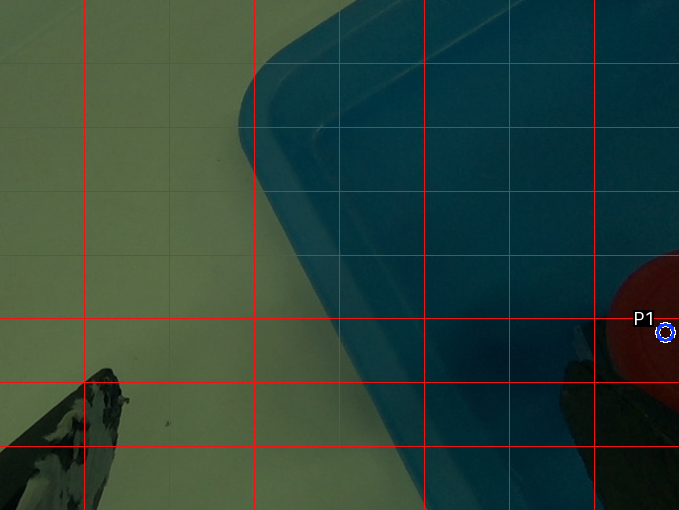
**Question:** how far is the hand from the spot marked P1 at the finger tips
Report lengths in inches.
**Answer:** 2.6 in

